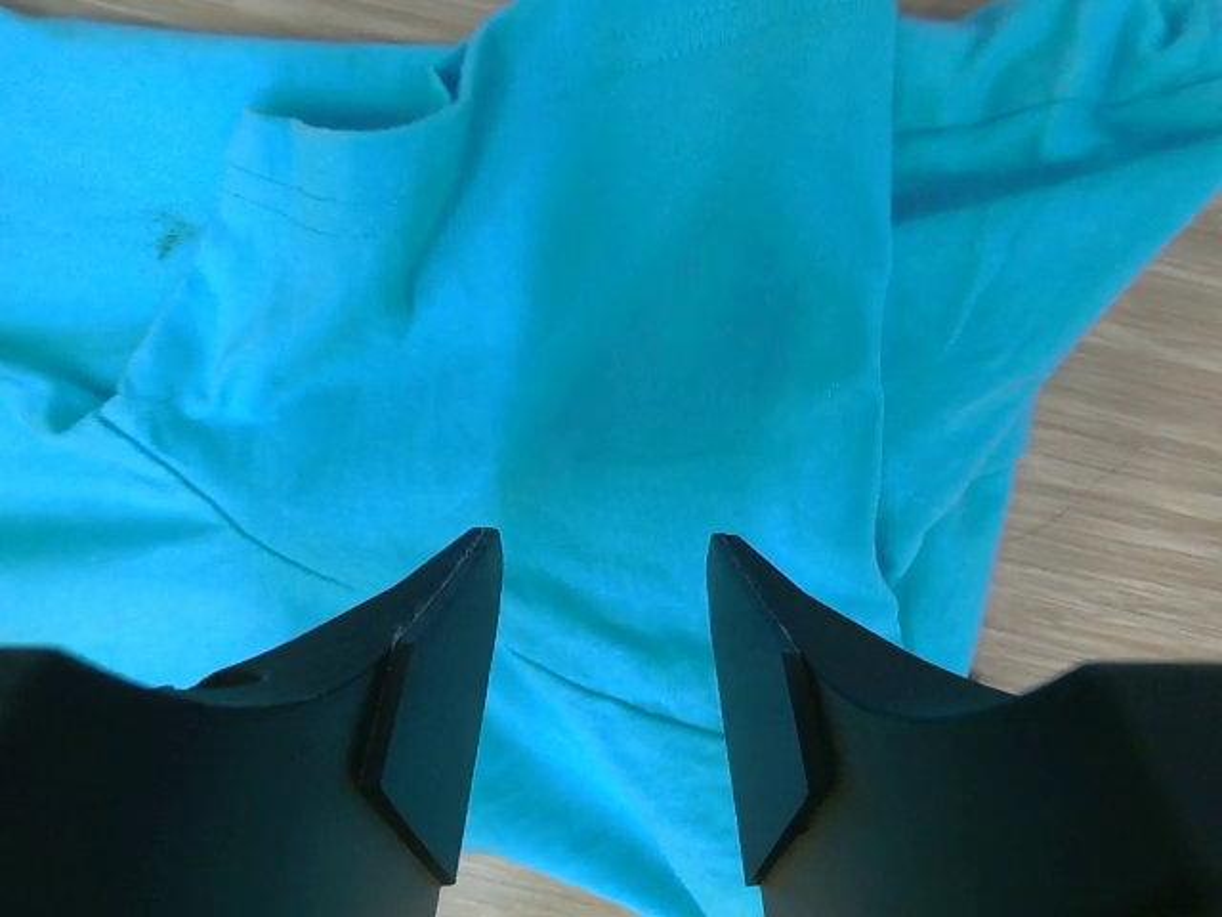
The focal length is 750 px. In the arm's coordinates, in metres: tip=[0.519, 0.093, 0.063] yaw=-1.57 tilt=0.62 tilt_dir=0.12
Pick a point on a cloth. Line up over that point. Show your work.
Cloth: at (621, 281)
Where the gripper would land: (613, 497)
Offset right in the picture ~ 0.001 m
Offset up in the picture ~ 0.051 m
Picture right, in the arm's axes = (cos(yaw), sin(yaw)) = (cos(-1.57), sin(-1.57)) = (0.001, -1.000)
Picture up, in the arm's axes = (-sin(yaw), cos(yaw)) = (1.000, 0.001)
Move = offset right * picture right + offset up * picture up = 0.001 * (0.001, -1.000) + 0.051 * (1.000, 0.001) = (0.051, -0.001) m
Goal = tip + move = (0.519, 0.093) + (0.051, -0.001) = (0.570, 0.092) m
Length of the move = sqrt(0.051**2 + (-0.001)**2) = 0.051 m
Lined up before moving (within 0.02 m)? 0.051 >= 0.02, so no
